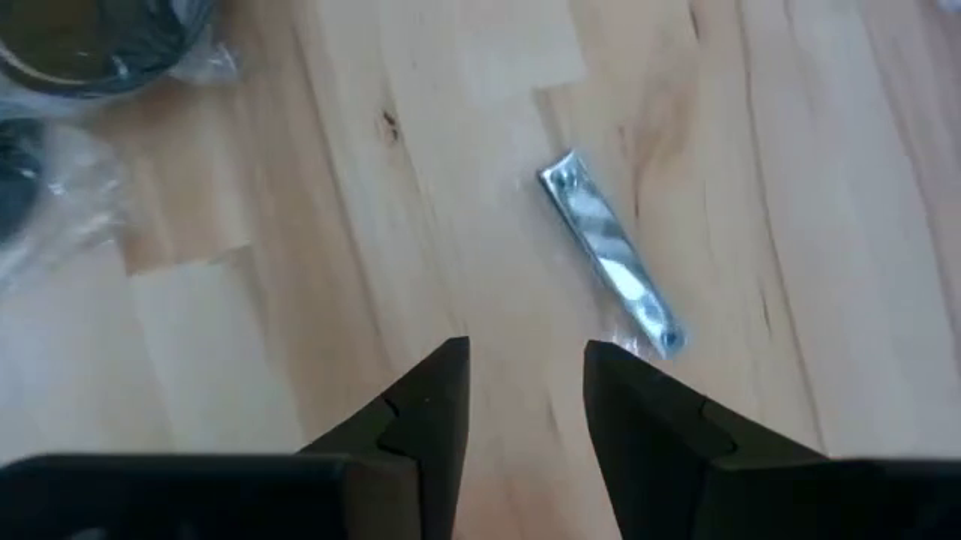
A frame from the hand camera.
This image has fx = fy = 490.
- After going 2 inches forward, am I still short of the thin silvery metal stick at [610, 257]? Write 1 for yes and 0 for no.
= 1
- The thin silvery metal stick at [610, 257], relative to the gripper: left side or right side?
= right
